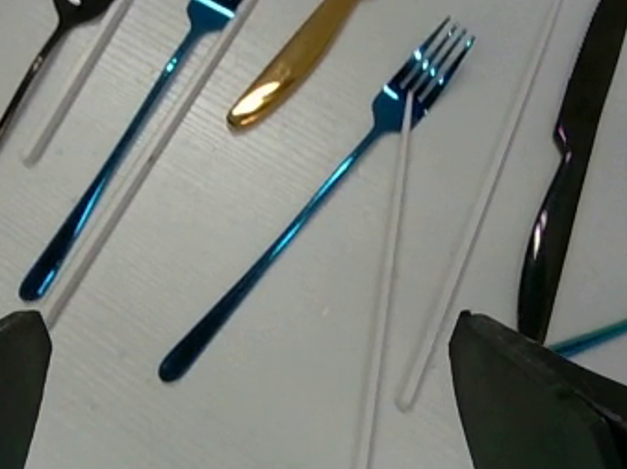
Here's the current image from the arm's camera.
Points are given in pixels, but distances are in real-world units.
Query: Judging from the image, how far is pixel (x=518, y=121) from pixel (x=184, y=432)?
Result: Close to 21.2 centimeters.
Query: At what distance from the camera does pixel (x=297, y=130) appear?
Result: Roughly 35.0 centimeters.
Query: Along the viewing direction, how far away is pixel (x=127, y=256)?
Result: The depth is 33.3 centimeters.
